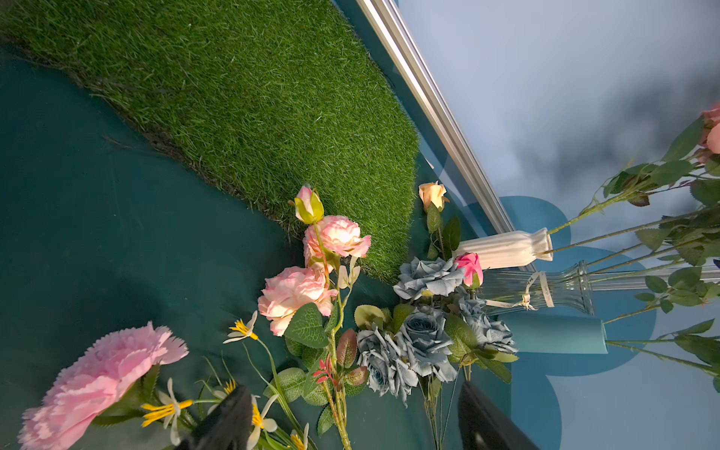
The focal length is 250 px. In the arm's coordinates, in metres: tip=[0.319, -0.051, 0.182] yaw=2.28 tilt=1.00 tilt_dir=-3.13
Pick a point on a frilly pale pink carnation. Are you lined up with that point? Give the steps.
Frilly pale pink carnation: at (91, 385)
Spot straight below the gripper: (216, 343)
Error right in the picture: about -0.071 m
Error up in the picture: about -0.008 m
Picture right, in the arm's axes = (cos(yaw), sin(yaw)) = (cos(2.28), sin(2.28)) = (-0.651, 0.759)
Picture up, in the arm's axes = (-sin(yaw), cos(yaw)) = (-0.759, -0.651)
Move = error right * picture right + error up * picture up = -0.071 * (-0.651, 0.759) + (-0.008) * (-0.759, -0.651) = (0.052, -0.049) m
New position = tip + move = (0.319, -0.051) + (0.052, -0.049) = (0.371, -0.100) m
Length of the move = sqrt(0.052^2 + (-0.049)^2) = 0.071 m
Lined up (within 0.02 m)? 0.071 >= 0.02, so no
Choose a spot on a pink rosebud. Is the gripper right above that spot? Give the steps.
Pink rosebud: at (471, 260)
Spot straight below the gripper: (216, 343)
Error right in the picture: about 0.341 m
Error up in the picture: about 0.093 m
Picture right, in the arm's axes = (cos(yaw), sin(yaw)) = (cos(2.28), sin(2.28)) = (-0.651, 0.759)
Picture up, in the arm's axes = (-sin(yaw), cos(yaw)) = (-0.759, -0.651)
Move = error right * picture right + error up * picture up = 0.341 * (-0.651, 0.759) + 0.093 * (-0.759, -0.651) = (-0.293, 0.198) m
New position = tip + move = (0.319, -0.051) + (-0.293, 0.198) = (0.026, 0.147) m
Length of the move = sqrt((-0.293)^2 + 0.198^2) = 0.354 m
Lined up (within 0.02 m)? 0.354 >= 0.02, so no
